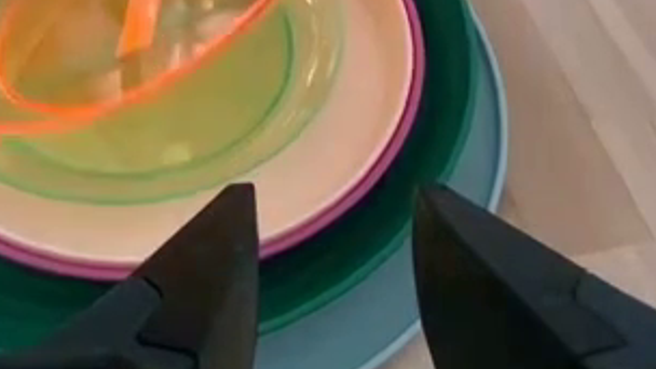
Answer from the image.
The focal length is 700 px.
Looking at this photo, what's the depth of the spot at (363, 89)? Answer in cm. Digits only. 23.4
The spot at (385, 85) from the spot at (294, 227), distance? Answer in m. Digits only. 0.062
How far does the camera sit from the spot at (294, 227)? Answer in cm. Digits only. 19.8
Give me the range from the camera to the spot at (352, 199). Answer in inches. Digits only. 8.1
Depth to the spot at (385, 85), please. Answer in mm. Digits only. 231
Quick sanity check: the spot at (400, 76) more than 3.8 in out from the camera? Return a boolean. True
